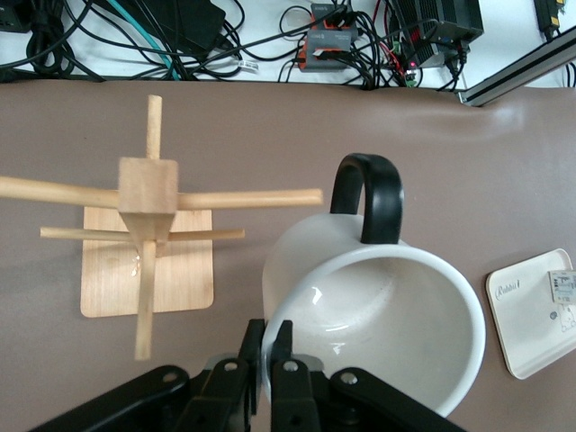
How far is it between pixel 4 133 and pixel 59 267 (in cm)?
17.8

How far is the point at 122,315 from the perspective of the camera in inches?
17.38

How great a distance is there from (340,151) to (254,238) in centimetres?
23.0

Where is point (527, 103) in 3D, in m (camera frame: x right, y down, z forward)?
(0.611, -0.301, 0.891)

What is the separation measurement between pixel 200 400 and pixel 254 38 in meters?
0.626

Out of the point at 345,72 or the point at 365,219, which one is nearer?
the point at 365,219

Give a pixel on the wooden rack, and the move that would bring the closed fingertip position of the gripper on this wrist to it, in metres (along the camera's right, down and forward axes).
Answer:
[148,193], offset (-0.053, -0.074, -0.008)

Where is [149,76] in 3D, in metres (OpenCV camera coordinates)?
(-0.210, -0.214, 0.515)

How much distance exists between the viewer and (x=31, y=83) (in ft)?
1.465

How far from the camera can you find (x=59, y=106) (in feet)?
1.492

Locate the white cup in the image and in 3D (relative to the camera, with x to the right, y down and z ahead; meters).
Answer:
(378, 325), at (0.053, 0.064, 0.212)

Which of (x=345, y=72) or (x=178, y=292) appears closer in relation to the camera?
(x=178, y=292)

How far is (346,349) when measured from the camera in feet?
0.698

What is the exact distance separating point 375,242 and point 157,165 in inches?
4.04

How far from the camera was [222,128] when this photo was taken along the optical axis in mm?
542

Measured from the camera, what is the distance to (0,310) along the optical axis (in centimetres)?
39.3

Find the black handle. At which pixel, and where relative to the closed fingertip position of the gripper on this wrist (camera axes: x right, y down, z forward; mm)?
[369,193], offset (40, -72, -33)

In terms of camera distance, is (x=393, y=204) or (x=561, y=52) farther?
(x=561, y=52)

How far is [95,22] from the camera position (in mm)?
495

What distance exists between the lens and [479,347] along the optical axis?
0.503ft
